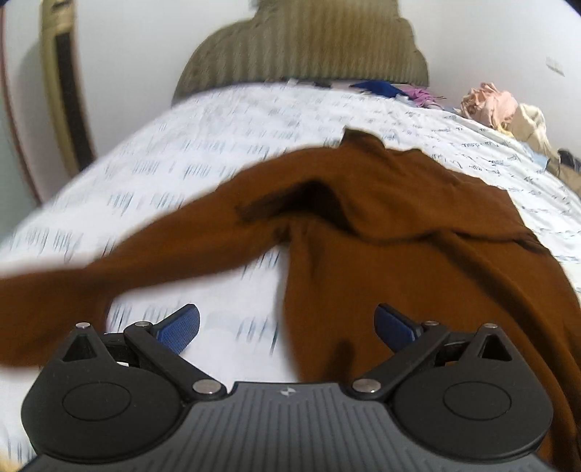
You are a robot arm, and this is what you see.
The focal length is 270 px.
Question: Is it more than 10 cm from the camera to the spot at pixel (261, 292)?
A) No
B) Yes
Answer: B

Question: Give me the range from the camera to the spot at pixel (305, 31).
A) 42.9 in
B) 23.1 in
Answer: A

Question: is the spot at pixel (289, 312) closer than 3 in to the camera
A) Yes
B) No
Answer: B

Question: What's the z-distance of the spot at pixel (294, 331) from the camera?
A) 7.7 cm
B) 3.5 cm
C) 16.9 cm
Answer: C

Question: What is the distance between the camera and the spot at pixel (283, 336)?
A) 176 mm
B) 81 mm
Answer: A

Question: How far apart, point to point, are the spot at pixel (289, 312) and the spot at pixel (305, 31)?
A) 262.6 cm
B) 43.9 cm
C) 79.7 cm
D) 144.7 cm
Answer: D

